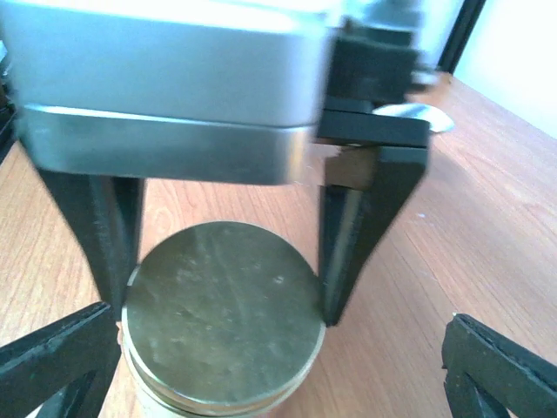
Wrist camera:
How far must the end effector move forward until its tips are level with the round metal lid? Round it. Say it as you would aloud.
Three centimetres

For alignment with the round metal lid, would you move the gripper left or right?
Left

